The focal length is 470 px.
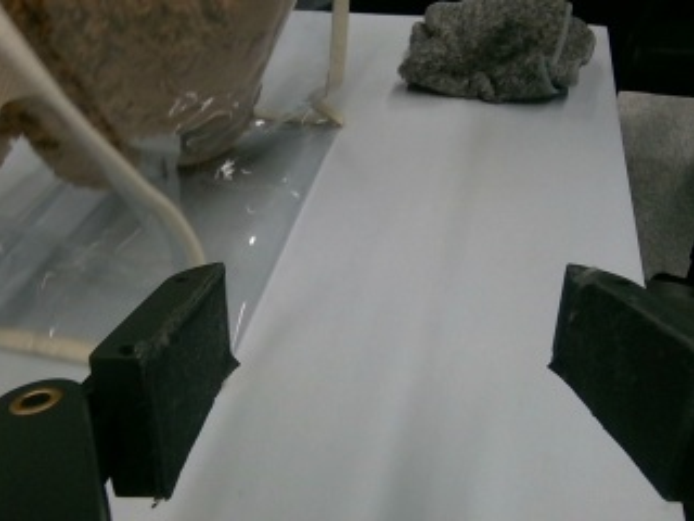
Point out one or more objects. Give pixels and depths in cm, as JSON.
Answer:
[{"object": "grey cloth", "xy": [499, 51], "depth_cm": 40.2}]

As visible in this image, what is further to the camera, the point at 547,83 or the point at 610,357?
the point at 547,83

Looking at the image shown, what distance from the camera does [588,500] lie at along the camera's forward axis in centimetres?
19.8

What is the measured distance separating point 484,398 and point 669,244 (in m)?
1.19

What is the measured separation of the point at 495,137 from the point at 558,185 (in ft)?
0.22

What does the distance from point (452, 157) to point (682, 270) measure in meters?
1.04

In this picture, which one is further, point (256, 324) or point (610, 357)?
point (256, 324)

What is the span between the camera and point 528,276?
0.915 ft

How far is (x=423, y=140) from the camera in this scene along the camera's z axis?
0.38 m

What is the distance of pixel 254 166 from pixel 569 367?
0.32 meters

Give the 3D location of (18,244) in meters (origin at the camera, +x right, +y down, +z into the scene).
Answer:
(-0.224, -0.011, 0.320)

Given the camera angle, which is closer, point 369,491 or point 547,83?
point 369,491

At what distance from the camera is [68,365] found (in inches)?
10.03

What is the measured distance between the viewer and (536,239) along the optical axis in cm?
29.7

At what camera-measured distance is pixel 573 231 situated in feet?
0.98

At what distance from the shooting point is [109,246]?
0.31 meters

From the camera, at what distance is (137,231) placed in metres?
0.32

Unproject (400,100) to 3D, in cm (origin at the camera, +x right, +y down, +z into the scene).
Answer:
(4.7, -14.1, 41.4)
